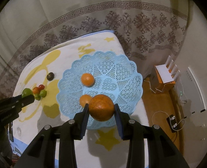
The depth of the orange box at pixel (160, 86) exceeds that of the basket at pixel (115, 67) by 0.477 metres.
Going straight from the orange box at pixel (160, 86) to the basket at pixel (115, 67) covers 0.736 metres.
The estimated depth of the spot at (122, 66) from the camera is 0.228 metres.
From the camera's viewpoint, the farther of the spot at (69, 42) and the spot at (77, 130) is the spot at (69, 42).
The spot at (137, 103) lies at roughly 0.200 metres from the camera.
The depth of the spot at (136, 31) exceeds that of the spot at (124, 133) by 0.365 metres.
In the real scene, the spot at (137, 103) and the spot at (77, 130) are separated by 0.175 metres, point to point.
